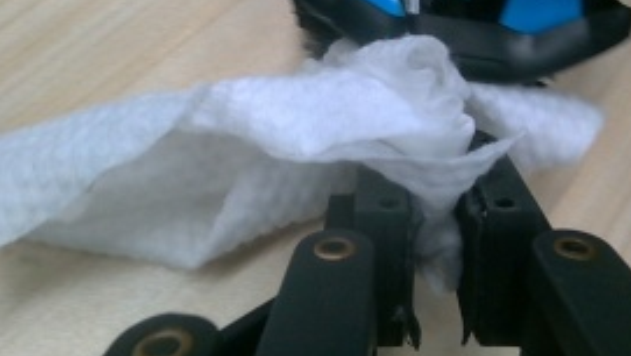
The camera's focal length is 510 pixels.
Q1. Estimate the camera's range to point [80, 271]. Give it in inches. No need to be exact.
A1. around 4in

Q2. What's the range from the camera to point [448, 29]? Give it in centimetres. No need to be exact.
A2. around 9cm

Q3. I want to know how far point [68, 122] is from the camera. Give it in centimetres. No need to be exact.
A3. around 9cm

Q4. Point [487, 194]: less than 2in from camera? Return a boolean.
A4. false

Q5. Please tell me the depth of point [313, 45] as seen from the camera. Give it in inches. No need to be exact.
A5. around 5in

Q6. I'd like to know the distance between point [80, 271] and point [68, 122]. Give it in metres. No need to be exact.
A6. around 0.03m

